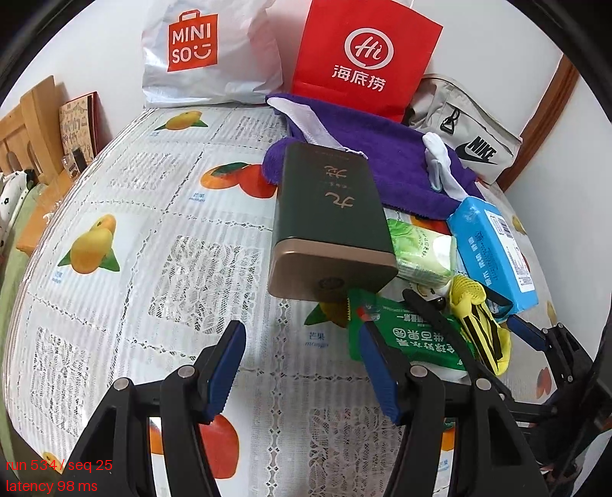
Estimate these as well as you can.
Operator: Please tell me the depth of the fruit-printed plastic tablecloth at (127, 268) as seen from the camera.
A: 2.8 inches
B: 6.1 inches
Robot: B
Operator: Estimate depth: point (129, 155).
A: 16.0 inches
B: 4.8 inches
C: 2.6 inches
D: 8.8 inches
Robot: D
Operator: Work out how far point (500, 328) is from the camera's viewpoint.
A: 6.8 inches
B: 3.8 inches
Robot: A
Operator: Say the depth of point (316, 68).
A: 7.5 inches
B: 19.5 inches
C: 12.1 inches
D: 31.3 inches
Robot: C
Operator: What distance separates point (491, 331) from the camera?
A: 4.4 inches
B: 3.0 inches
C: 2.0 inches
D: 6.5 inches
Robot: D
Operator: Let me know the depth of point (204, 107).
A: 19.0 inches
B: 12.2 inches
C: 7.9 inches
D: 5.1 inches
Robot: B
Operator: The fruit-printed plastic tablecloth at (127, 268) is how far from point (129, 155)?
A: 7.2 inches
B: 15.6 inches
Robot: A
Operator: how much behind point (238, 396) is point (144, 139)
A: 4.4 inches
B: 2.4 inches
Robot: A
